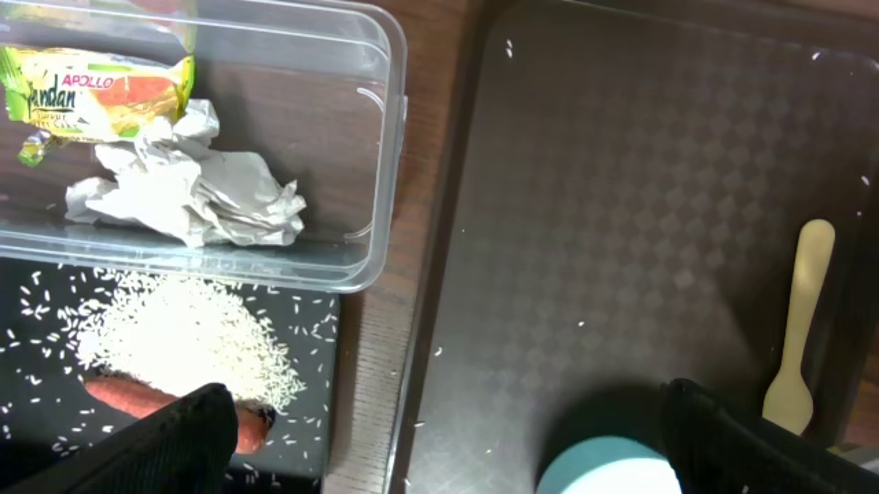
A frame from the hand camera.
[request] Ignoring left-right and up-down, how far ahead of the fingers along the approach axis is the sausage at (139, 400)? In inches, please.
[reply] 6.3 in
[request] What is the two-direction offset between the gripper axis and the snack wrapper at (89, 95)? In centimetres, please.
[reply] 22.1 cm to the left; 3.6 cm up
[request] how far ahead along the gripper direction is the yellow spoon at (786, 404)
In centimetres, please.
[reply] 15.6 cm
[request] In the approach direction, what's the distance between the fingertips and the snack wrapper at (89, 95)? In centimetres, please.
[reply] 21.9 cm
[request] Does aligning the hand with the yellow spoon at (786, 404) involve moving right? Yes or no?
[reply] yes
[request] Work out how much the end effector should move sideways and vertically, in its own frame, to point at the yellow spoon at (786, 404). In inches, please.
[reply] 9.4 in to the right; 6.3 in down
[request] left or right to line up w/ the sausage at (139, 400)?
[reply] left
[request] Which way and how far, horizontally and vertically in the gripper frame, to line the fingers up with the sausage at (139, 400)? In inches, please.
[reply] 8.4 in to the left; 6.3 in down
